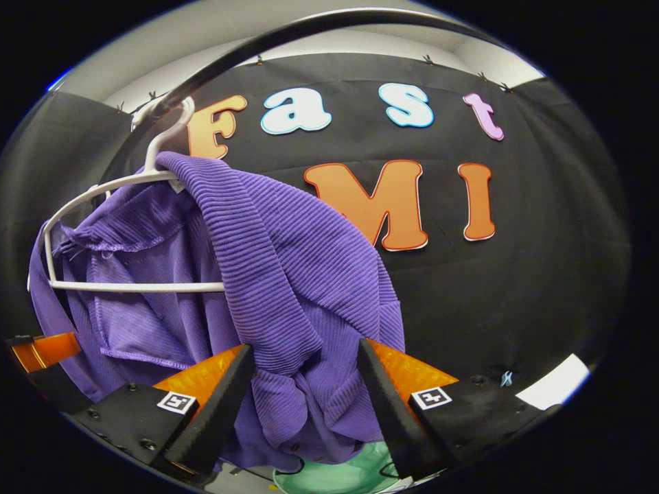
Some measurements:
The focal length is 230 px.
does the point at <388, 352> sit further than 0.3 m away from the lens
no
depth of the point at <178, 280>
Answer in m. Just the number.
0.144
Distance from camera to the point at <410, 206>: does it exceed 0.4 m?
yes
